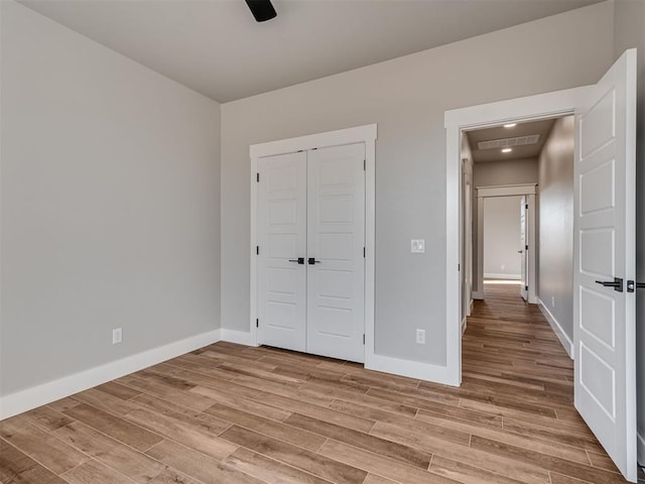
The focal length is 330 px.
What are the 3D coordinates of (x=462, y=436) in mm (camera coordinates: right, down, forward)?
(838, 1165, 2006)

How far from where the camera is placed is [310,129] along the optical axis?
11.2 ft

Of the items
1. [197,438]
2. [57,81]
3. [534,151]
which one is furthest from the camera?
[534,151]

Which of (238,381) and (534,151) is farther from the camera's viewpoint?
(534,151)

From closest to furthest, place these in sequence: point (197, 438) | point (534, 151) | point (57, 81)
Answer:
1. point (197, 438)
2. point (57, 81)
3. point (534, 151)

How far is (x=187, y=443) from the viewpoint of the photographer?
1950 mm

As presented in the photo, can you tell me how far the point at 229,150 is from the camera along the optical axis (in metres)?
3.94

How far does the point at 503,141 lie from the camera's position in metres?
5.10

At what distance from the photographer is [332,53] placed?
2883mm

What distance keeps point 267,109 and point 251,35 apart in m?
1.07

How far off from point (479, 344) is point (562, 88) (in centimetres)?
271

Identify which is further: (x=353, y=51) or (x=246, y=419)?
(x=353, y=51)

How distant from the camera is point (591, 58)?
7.62ft

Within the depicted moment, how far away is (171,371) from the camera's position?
3041 mm

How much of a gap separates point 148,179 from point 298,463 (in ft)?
8.89

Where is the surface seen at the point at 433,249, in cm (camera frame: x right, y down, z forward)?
(94, 6, 281)

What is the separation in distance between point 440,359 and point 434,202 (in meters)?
1.31

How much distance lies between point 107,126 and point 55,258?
116cm

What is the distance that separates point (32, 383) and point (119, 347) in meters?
0.63

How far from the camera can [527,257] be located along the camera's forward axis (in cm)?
672

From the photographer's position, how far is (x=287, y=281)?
3.57 metres

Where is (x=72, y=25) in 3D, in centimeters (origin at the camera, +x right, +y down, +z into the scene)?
(-188, -162, 251)

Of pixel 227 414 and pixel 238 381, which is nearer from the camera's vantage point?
pixel 227 414
